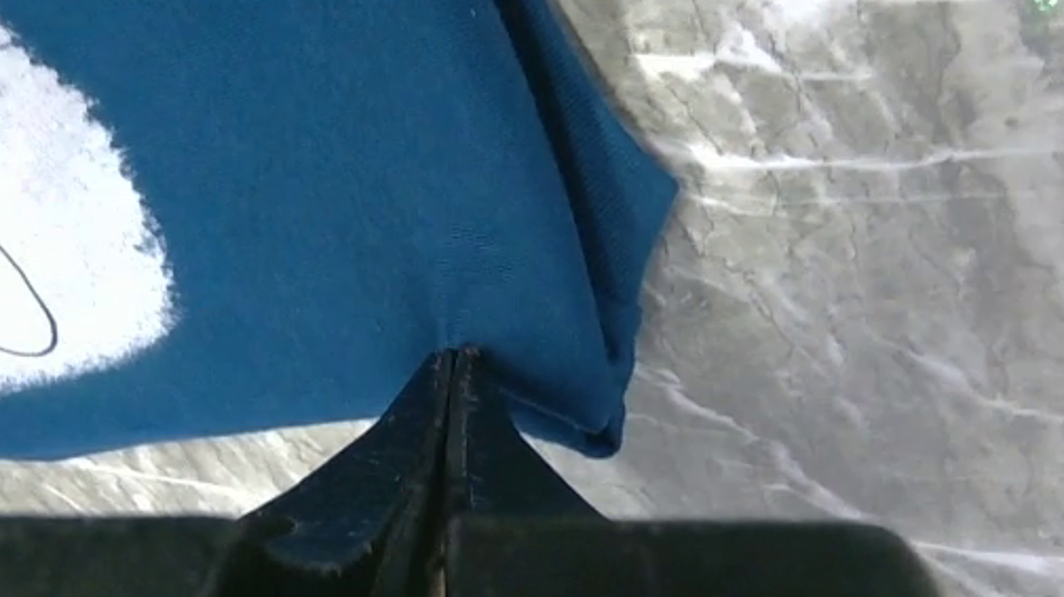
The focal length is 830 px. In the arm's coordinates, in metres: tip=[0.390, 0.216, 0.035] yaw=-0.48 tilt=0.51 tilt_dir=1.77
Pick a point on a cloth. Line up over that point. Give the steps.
Cloth: pixel (203, 117)
Going straight down, the gripper lands at: (468, 354)
Error right in the image ≈ -0.050 m
Error up in the image ≈ 0.042 m
Image right, in the arm's axes = (cos(yaw), sin(yaw)) = (cos(-0.48), sin(-0.48)) = (0.887, -0.462)
Image up, in the arm's axes = (-sin(yaw), cos(yaw)) = (0.462, 0.887)
Move = error right × image right + error up × image up = -0.050 × (0.887, -0.462) + 0.042 × (0.462, 0.887) = (-0.025, 0.060) m
Goal = tip + move = (0.390, 0.216) + (-0.025, 0.060) = (0.365, 0.276) m
Distance to move = √((-0.025)² + 0.060²) = 0.065 m
Lined up already (within 0.02 m)? 0.065 ≥ 0.02, so no
